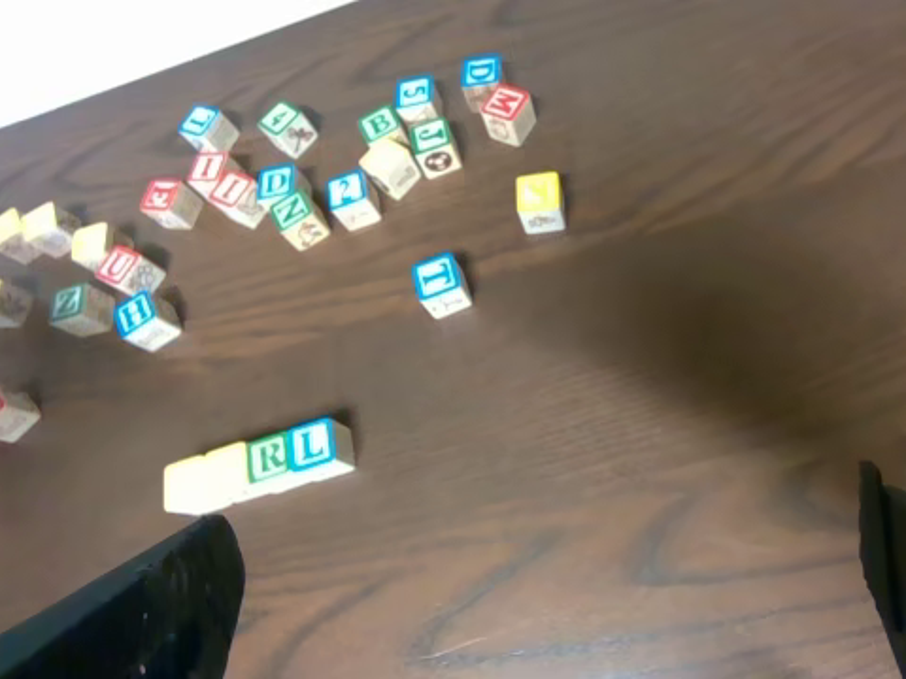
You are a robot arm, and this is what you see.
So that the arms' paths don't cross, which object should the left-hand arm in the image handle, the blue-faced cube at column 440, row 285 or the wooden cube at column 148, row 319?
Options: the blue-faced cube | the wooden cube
the wooden cube
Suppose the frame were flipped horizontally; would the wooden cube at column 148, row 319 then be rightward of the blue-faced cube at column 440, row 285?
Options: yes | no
yes
